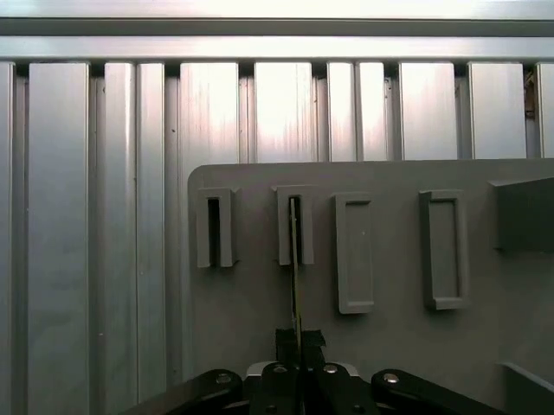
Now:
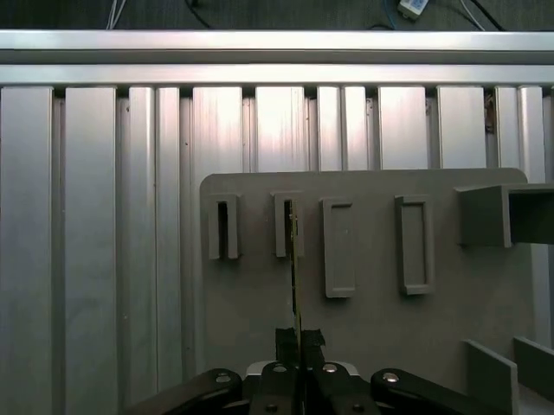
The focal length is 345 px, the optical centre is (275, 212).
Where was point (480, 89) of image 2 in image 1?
[519, 66]
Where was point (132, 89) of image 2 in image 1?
[108, 65]
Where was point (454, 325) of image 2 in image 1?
[490, 345]
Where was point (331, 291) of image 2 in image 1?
[345, 306]
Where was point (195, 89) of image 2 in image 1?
[183, 66]
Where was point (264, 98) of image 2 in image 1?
[264, 76]
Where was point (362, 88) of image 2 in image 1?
[380, 65]
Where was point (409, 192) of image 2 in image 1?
[438, 186]
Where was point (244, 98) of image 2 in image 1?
[241, 77]
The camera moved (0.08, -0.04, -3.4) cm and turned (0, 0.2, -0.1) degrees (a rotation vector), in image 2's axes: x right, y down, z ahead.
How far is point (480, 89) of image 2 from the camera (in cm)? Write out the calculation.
In image 1: (519, 66)
Lens distortion: small
With the camera's turn undone = (519, 66) rotated by (0, -0.2, 0.1) degrees = (517, 67)
Disparity in x = 517 - 480 = 37 px
Pixels from centre = 517 - 275 = 242 px
Depth = (focal length * move right - pixels from centre * move ahead) / disparity = (345 * 0.08 - 242 * (-3.4)) / 37 = (27.6 - (-822.8)) / 37 = 850.4 / 37 = 23.0 cm
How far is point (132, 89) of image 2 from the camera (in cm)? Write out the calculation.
In image 1: (108, 65)
Lens distortion: small
With the camera's turn undone = (108, 65) rotated by (0, -0.2, 0.1) degrees = (107, 64)
Disparity in x = 107 - 132 = -25 px
Pixels from centre = 107 - 275 = -168 px
Depth = (focal length * move right - pixels from centre * move ahead) / disparity = (345 * 0.08 - (-168) * (-3.4)) / (-25) = (27.6 - 571.2) / (-25) = -543.6 / (-25) = 21.7 cm
